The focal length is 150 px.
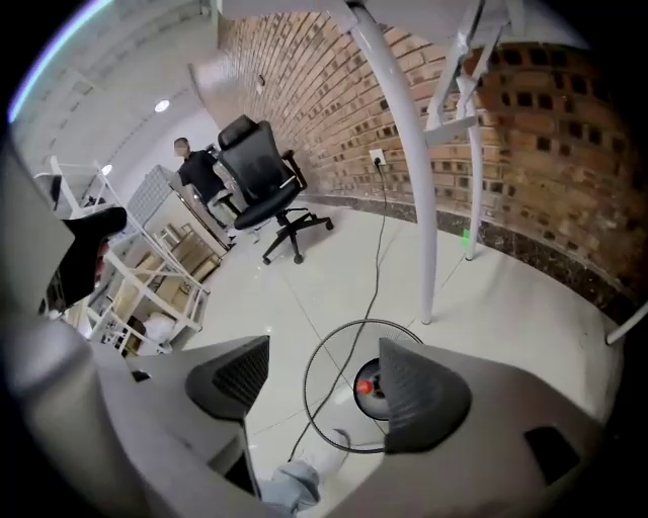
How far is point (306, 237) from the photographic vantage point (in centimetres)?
134.3

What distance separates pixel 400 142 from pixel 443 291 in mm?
689

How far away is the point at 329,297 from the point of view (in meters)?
0.739

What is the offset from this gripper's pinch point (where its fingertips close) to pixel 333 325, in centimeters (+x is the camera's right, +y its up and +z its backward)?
(3.9, -21.8, -51.1)

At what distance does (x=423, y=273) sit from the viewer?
0.950ft

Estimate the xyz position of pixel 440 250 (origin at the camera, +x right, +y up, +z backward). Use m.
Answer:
(0.546, 0.052, -0.626)

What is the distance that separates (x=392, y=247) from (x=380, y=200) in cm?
38.5

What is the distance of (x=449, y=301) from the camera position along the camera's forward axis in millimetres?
458

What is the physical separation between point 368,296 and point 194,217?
8.547 feet

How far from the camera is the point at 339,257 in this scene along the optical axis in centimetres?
93.1

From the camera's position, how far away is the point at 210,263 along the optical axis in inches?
76.82

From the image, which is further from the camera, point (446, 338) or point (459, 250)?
point (459, 250)

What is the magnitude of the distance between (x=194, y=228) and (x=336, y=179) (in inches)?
85.81

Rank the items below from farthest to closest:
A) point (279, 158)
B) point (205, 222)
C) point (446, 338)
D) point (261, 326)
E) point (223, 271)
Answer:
point (205, 222), point (223, 271), point (279, 158), point (261, 326), point (446, 338)

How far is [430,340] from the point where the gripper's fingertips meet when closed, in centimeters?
50.4

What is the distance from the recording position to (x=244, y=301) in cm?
105.4

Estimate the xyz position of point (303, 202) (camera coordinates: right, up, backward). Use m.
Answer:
(-0.351, 0.899, -2.244)

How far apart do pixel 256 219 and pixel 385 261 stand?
2.599ft

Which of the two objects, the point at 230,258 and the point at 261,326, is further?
the point at 230,258

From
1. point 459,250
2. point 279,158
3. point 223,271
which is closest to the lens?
point 459,250

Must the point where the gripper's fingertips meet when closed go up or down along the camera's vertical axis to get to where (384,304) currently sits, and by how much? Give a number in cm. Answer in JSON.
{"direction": "down", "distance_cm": 12.1}

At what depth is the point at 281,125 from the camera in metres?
1.215

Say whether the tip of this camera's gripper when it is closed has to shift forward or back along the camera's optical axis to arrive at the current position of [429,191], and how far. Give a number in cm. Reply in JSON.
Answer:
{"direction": "forward", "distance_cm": 7.0}

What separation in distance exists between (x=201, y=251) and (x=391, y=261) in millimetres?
2610

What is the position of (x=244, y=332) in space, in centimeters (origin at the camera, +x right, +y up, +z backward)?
(-49.7, -43.4, -81.8)

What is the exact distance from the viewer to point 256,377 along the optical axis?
0.088m

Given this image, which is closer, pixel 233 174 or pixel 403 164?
pixel 403 164
